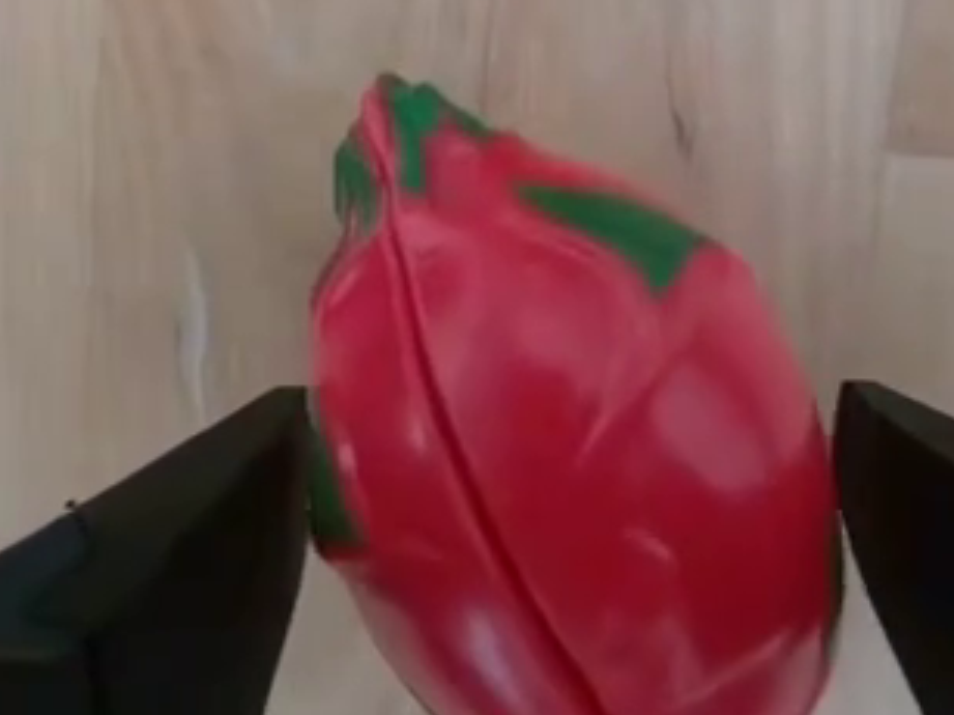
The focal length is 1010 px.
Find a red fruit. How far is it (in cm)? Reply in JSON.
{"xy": [576, 498], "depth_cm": 7.8}
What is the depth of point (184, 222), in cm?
12.2
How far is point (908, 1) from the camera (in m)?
0.114
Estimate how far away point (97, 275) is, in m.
0.124
